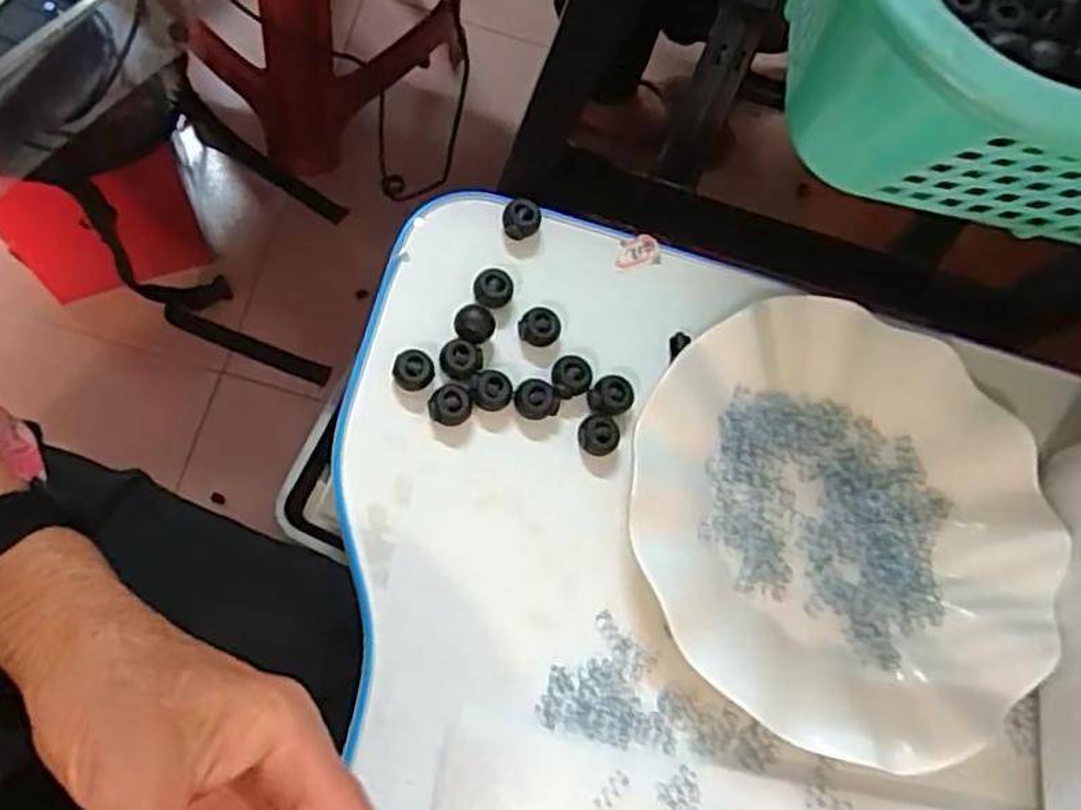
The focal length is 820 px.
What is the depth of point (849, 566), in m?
0.34
